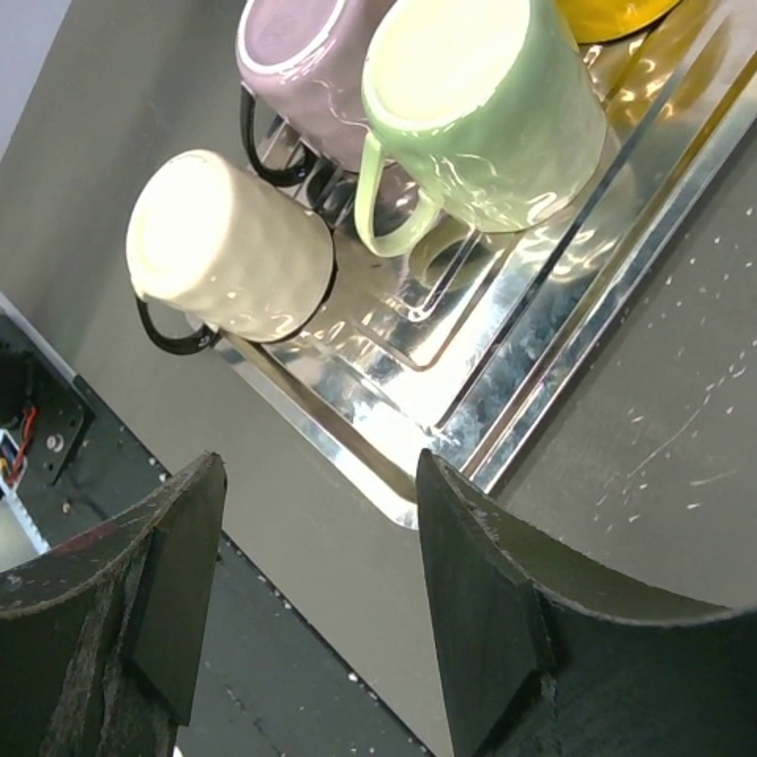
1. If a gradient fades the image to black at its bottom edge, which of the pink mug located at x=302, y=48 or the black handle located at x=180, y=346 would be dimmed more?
the black handle
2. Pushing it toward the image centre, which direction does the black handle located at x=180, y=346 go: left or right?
right
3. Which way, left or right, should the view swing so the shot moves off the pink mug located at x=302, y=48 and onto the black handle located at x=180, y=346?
left
